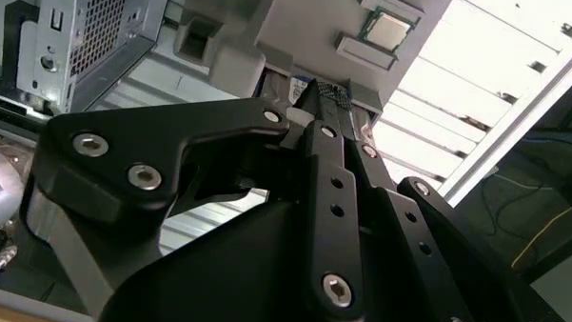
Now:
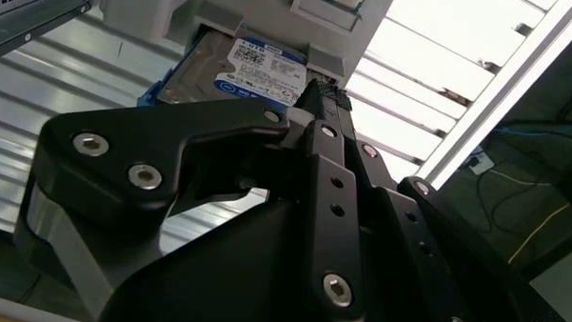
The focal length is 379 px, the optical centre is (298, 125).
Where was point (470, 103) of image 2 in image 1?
[489, 128]
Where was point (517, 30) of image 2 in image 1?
[532, 66]
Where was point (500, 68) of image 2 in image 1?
[516, 99]
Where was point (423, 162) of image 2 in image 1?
[444, 179]
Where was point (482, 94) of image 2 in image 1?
[499, 121]
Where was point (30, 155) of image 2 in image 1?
hidden
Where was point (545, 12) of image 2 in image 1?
[558, 53]
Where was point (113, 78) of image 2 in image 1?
hidden
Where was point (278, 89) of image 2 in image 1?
hidden
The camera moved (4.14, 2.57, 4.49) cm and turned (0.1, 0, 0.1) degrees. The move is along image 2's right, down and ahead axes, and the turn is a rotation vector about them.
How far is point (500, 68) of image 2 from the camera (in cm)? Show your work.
In image 1: (516, 99)
Lens distortion: small
With the camera's turn undone = (516, 99) rotated by (-0.1, 0, -0.1) degrees = (516, 99)
Disparity in y = 99 - 68 = 31 px
Pixels from centre = 99 - 125 = -26 px
Depth = (focal length · move down - pixels from centre · move ahead) / disparity = (379 · 2.57 - (-26) · 4.49) / 31 = (974.03 - (-116.74)) / 31 = 1090.77 / 31 = 35.2 cm
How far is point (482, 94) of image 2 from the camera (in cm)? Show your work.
In image 1: (499, 121)
Lens distortion: small
With the camera's turn undone = (499, 121) rotated by (-0.1, 0, -0.1) degrees = (499, 121)
Disparity in y = 121 - 94 = 27 px
Pixels from centre = 121 - 125 = -4 px
Depth = (focal length · move down - pixels from centre · move ahead) / disparity = (379 · 2.57 - (-4) · 4.49) / 27 = (974.03 - (-17.96)) / 27 = 991.99 / 27 = 36.7 cm
